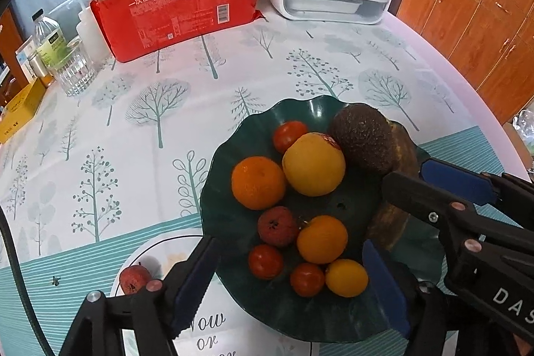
Operator: To get to the plate located at (x=230, y=203) in this view, which way must the orange located at (x=322, y=239) slide, left or right?
Options: right | left
Robot: left
Operator: Against the orange located at (x=322, y=239), is the red pack down or up in the picture?
Options: down | up
Robot: up
Operator: Is the red pack supposed to come closer to the camera or go farther from the camera to get to the brown banana?
Options: closer | farther
Robot: closer
